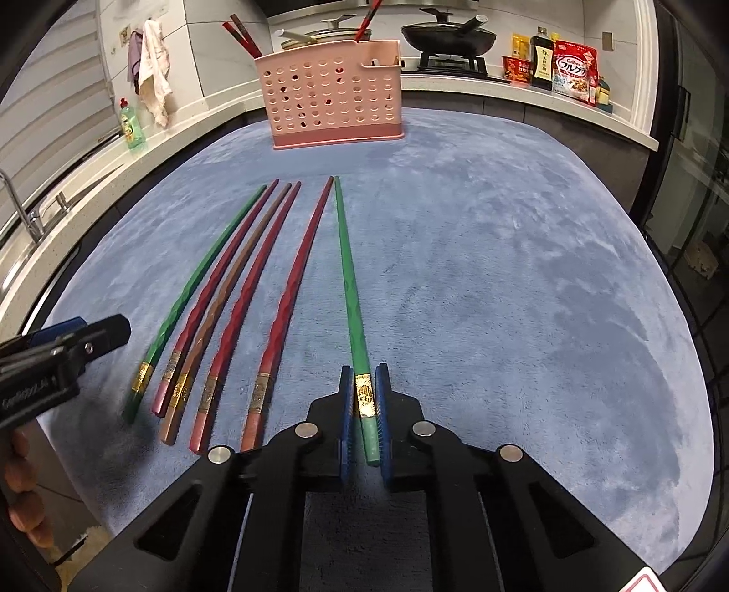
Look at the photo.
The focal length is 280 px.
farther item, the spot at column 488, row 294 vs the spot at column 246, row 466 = spot at column 488, row 294
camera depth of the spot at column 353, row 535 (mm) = 82
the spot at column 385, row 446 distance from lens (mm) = 75
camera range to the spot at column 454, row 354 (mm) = 130
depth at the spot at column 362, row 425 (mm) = 111
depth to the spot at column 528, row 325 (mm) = 135
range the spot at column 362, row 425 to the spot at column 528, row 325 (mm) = 100
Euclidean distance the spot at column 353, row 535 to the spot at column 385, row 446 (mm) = 49
